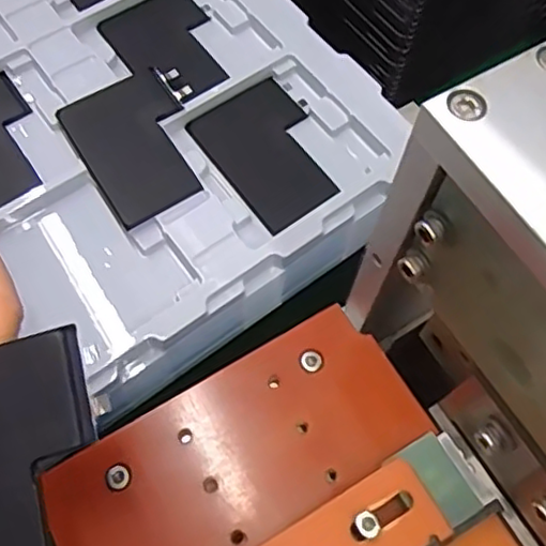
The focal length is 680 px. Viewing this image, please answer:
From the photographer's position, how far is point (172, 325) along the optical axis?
33.4 centimetres

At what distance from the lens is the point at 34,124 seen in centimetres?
39.1

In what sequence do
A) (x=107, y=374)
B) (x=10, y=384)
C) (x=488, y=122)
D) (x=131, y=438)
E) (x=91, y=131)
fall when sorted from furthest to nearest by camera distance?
(x=91, y=131) > (x=107, y=374) > (x=131, y=438) > (x=10, y=384) > (x=488, y=122)

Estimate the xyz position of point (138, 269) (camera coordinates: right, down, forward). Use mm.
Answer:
(-72, -3, 363)

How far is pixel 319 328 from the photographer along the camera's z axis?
0.929 ft

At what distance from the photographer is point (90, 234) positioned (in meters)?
0.37

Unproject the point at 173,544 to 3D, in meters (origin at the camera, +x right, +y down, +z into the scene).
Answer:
(-0.035, 0.094, 0.250)

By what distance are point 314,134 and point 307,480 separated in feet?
0.68

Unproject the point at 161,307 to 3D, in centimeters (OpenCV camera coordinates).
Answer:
(-5.6, 1.7, 34.4)

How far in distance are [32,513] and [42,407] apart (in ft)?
0.10

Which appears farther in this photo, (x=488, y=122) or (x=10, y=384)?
(x=10, y=384)

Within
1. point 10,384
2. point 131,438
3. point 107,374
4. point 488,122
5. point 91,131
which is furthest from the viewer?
point 91,131

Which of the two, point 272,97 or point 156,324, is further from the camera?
point 272,97

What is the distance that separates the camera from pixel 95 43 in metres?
0.41

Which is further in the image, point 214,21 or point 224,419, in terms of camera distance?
point 214,21

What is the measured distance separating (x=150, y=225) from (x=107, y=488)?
0.14m

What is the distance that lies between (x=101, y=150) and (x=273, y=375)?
0.611 ft

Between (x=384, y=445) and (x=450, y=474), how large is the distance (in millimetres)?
25

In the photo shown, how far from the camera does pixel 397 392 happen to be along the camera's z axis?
273 mm

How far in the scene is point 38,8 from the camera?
416 millimetres

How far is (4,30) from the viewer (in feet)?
1.37

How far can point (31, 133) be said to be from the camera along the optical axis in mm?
390

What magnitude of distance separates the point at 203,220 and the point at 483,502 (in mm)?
189
